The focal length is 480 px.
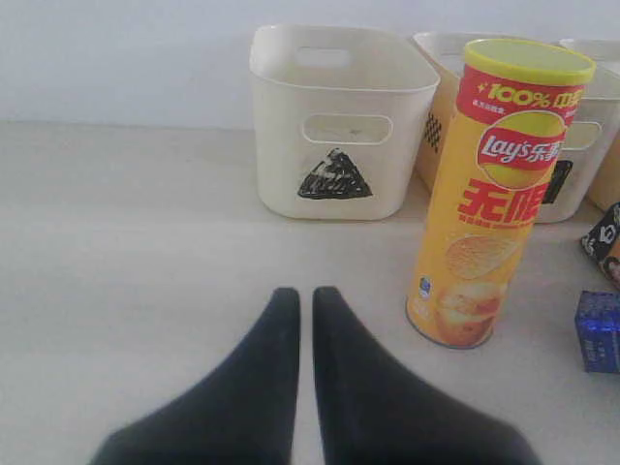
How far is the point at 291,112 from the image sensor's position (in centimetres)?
39.5

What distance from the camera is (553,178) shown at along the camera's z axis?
1.512ft

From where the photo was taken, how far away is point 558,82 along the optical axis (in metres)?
0.226

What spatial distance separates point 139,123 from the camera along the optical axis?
2.113 ft

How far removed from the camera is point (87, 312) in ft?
1.157

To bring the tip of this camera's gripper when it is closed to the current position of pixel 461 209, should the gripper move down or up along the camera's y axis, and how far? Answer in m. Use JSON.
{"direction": "up", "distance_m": 0.033}

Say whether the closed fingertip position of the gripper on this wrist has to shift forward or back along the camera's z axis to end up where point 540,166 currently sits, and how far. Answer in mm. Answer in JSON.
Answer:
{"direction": "forward", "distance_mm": 137}

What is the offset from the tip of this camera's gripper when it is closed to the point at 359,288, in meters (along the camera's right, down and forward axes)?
(0.041, 0.032, 0.276)

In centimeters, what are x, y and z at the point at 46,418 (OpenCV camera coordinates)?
(-15.2, 12.1, 28.1)

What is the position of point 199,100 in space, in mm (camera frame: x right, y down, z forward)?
(-144, -146, 632)

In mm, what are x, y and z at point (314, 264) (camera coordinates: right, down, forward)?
(5, 47, 417)

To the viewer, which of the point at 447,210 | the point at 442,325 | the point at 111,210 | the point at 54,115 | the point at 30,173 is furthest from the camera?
the point at 54,115

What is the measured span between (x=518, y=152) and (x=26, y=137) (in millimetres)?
568

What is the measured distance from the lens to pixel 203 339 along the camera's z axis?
339 mm

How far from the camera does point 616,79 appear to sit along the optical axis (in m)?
0.466

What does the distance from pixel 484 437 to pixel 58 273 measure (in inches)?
15.70

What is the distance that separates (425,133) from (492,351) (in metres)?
0.257

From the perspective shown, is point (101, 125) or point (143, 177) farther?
point (101, 125)

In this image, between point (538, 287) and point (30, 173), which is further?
point (30, 173)

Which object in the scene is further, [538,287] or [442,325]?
[538,287]

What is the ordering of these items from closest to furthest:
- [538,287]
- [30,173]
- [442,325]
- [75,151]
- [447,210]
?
[447,210] < [442,325] < [538,287] < [30,173] < [75,151]

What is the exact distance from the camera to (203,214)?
1.546 ft

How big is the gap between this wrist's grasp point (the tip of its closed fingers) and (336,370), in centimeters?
4.4

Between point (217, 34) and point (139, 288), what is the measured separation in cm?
34.9

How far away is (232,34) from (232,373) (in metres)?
0.575

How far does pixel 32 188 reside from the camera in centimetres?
49.0

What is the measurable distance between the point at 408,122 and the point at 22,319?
1.100ft
